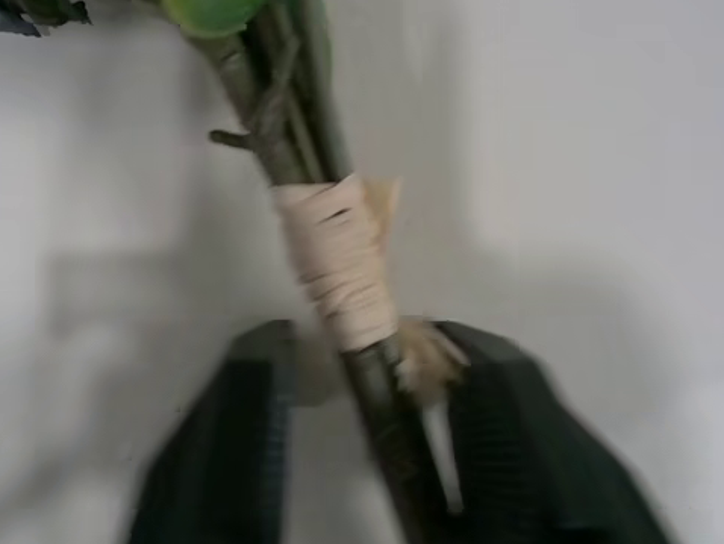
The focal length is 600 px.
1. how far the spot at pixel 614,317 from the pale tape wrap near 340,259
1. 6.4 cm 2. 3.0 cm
1. 6.4 cm
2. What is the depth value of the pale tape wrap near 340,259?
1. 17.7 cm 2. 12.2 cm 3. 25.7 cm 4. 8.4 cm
4. 8.4 cm
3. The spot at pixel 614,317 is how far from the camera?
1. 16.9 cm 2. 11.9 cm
2. 11.9 cm
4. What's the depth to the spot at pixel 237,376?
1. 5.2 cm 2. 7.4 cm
2. 7.4 cm
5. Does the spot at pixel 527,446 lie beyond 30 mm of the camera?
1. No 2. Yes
2. Yes
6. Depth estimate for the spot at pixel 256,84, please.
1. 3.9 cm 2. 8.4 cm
2. 8.4 cm
